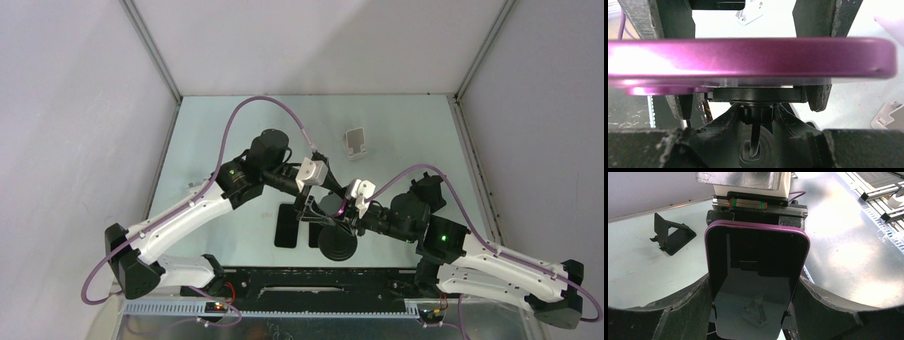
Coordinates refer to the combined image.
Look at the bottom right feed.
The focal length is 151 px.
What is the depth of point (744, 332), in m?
0.159
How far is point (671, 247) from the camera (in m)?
0.504
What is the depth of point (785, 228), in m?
0.095
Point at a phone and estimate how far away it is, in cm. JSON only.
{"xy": [758, 277], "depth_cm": 11.5}
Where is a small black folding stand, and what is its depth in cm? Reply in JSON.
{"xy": [672, 236], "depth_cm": 52.4}
